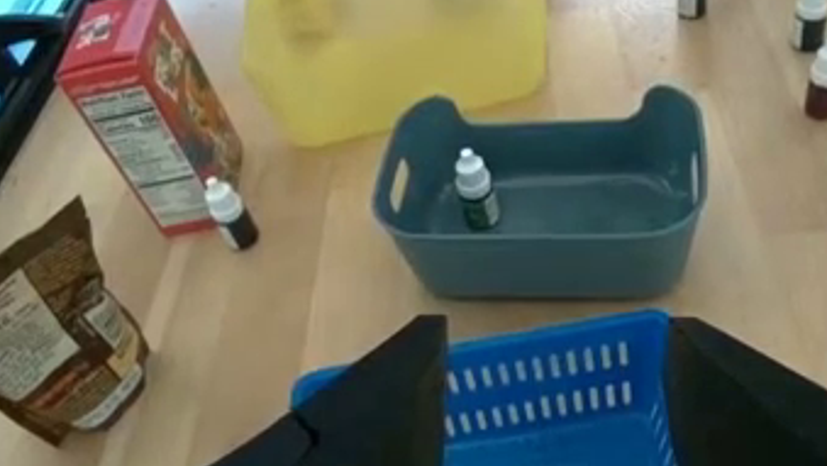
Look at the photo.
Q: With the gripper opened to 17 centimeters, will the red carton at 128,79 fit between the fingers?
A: Yep
